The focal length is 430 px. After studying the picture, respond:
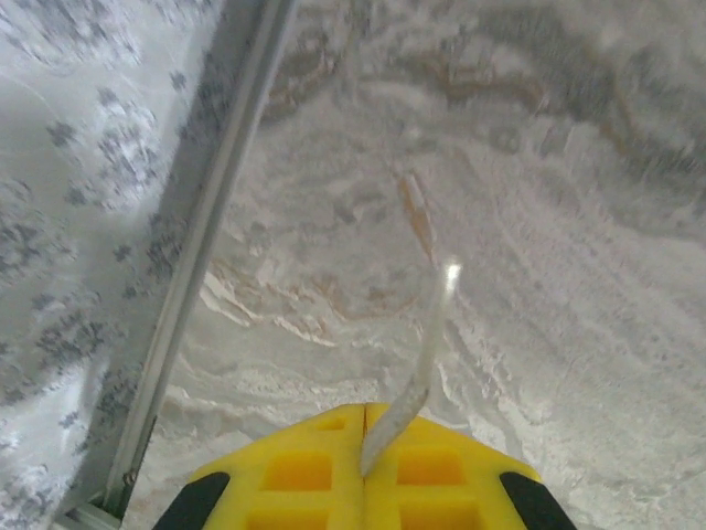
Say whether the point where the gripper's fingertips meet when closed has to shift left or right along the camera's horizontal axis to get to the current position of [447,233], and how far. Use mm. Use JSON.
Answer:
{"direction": "right", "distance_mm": 49}

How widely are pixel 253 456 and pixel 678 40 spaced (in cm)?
28.2

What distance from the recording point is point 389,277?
0.826 feet

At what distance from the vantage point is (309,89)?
26.7 cm

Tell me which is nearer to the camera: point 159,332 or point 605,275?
point 605,275

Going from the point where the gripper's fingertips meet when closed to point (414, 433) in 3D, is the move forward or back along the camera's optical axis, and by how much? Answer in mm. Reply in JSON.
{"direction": "back", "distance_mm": 18}

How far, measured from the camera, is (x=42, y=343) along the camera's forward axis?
0.797 ft

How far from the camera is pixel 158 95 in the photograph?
0.870 feet

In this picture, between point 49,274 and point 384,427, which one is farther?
point 49,274

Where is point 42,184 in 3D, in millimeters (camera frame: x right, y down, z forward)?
(-157, -40, 213)

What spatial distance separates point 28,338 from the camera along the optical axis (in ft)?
0.76

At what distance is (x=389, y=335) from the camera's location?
0.823ft

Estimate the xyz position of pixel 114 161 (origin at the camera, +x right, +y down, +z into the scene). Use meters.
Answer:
(-0.142, -0.060, 0.250)

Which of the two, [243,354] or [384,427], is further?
[243,354]

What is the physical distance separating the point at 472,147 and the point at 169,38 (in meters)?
0.19

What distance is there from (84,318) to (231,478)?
0.25 metres

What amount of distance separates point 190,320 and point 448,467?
0.798ft

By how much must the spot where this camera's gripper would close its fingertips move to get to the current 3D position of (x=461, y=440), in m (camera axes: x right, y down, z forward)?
(0.016, -0.006, -0.021)

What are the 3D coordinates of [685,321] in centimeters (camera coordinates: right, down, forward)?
(16.7, 2.9, 21.8)

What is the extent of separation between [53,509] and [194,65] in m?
0.32

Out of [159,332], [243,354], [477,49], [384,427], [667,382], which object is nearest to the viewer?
[384,427]

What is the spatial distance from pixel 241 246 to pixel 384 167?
0.10 metres

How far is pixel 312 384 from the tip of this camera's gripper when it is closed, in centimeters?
17.3

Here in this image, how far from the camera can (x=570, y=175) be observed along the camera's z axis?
0.762ft

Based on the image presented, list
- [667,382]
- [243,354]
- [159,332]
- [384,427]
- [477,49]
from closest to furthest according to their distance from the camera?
[384,427]
[667,382]
[477,49]
[243,354]
[159,332]

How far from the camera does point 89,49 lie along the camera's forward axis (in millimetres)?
213

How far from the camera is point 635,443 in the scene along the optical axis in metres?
0.22
